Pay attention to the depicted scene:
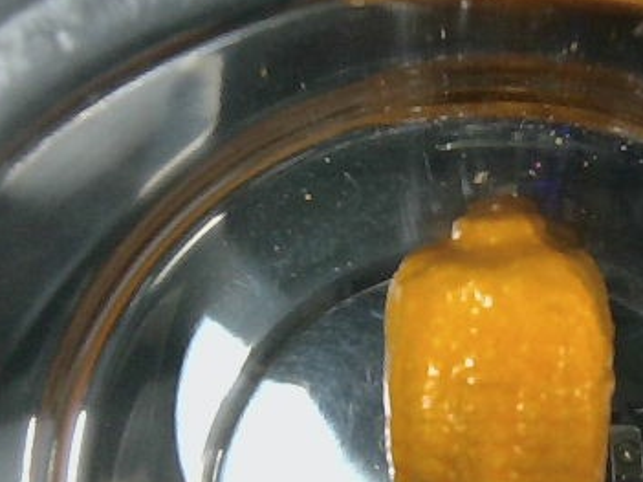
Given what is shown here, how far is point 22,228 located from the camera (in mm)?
141

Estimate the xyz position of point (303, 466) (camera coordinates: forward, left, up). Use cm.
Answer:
(20.1, 0.4, -5.3)

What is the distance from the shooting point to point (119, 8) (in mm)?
113

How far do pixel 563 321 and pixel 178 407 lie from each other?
0.310 ft

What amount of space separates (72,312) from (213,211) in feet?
0.108

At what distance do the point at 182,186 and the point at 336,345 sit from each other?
0.057 m

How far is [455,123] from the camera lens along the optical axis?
0.171 m

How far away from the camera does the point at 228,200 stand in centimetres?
17.6

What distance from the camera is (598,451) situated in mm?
143

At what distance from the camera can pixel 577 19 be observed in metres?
0.121

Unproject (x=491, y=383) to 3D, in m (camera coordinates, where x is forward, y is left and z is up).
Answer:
(0.139, -0.028, -0.024)

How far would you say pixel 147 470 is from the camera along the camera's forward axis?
0.193 m

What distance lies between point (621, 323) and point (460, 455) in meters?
0.064

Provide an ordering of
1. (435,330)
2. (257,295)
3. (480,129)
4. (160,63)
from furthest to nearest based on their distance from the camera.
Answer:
(257,295) > (480,129) > (435,330) > (160,63)

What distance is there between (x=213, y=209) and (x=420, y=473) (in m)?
0.068

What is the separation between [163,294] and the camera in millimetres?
182

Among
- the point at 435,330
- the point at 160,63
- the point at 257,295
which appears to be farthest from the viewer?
the point at 257,295

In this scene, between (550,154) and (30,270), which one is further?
(550,154)

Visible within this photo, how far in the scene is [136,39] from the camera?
4.56 inches

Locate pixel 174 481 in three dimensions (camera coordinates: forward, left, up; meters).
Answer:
(0.197, 0.033, -0.055)

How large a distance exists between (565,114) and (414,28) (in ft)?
0.154

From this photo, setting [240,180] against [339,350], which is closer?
[240,180]

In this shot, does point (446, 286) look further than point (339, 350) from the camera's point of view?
No
